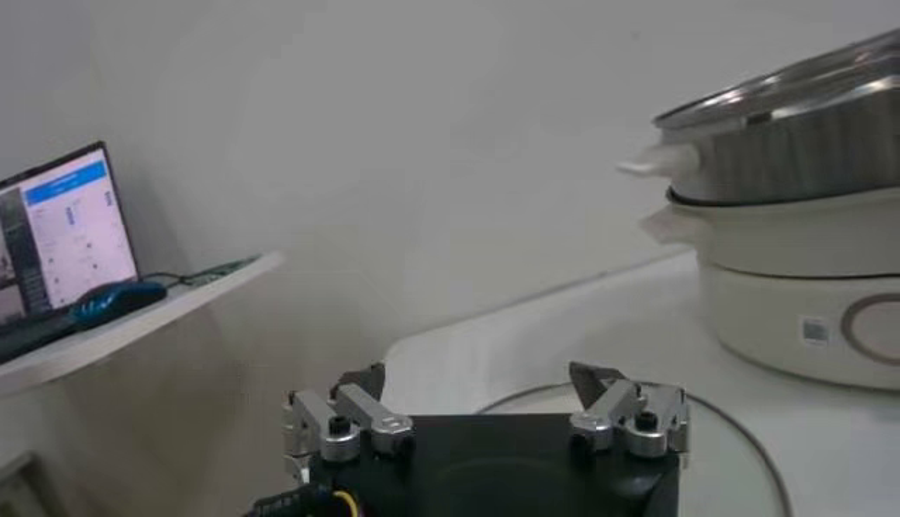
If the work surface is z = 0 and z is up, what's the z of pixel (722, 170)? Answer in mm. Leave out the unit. 169
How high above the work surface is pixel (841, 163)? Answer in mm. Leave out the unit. 162
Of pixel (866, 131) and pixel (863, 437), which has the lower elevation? pixel (863, 437)
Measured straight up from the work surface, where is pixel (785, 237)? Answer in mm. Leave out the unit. 118
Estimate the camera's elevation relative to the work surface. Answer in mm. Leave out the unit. 242
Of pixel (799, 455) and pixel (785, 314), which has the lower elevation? pixel (799, 455)
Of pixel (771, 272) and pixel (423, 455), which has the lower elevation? pixel (771, 272)
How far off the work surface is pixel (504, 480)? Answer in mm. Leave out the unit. 165
